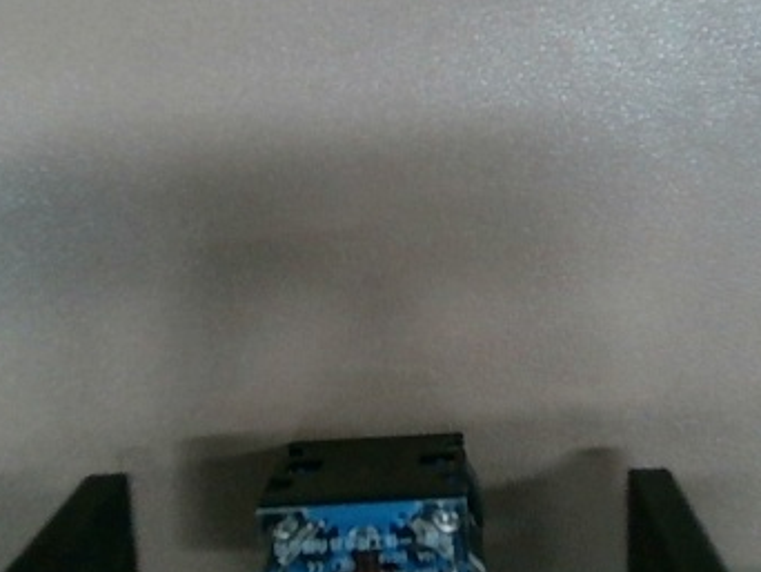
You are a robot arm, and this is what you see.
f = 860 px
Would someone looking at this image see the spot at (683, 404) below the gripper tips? no
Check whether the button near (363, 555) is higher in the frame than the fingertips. no
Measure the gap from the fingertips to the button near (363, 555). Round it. 0.03 m
